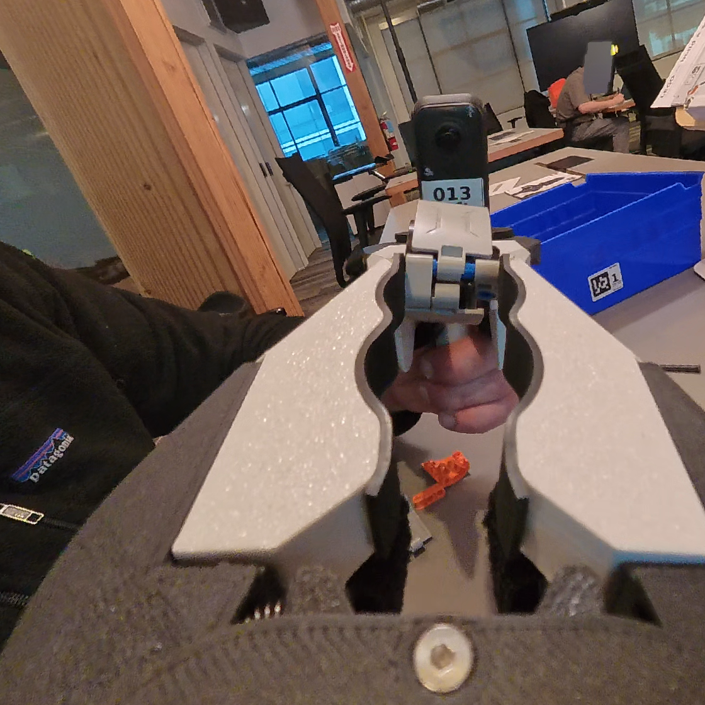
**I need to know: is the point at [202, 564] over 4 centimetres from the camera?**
Yes

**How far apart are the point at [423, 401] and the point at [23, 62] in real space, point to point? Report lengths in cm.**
80.0 centimetres

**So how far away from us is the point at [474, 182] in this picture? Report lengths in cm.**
29.9 centimetres

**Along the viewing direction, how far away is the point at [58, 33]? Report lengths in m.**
0.740 metres

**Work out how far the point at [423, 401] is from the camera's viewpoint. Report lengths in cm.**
28.4 centimetres

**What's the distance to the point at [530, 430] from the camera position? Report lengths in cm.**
7.7 centimetres

